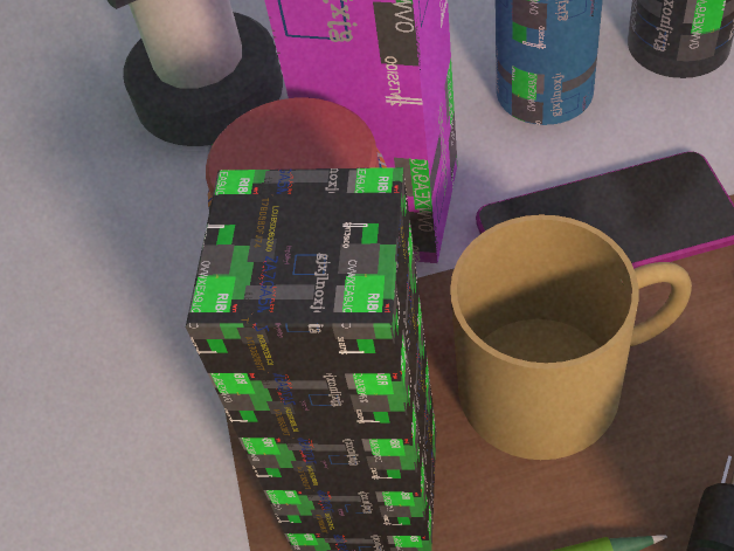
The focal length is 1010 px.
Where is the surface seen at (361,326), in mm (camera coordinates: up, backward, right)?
(-17, -326, -2)

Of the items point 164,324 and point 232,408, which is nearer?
point 232,408

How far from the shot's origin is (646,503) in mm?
497

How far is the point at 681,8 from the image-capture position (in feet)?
2.029

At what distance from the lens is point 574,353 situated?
1.793ft

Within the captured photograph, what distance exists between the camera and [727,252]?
57.8 centimetres

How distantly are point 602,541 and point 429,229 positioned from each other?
0.638 feet

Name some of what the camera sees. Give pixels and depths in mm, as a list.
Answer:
- mug [549,317]: 559 mm
- box [322,353]: 342 mm

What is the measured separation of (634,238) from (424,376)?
0.191 m

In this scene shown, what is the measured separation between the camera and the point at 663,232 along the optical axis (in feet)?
1.908

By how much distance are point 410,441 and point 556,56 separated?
298 millimetres

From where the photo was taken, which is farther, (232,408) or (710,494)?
(710,494)

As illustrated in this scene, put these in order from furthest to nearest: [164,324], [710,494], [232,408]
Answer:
[164,324], [710,494], [232,408]

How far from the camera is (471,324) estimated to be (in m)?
0.532

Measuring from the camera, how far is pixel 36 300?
24.22 inches

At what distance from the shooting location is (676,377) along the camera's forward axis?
536 millimetres

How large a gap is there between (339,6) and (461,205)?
0.199m

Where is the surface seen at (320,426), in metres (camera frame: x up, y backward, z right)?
(-0.057, -0.386, -0.017)
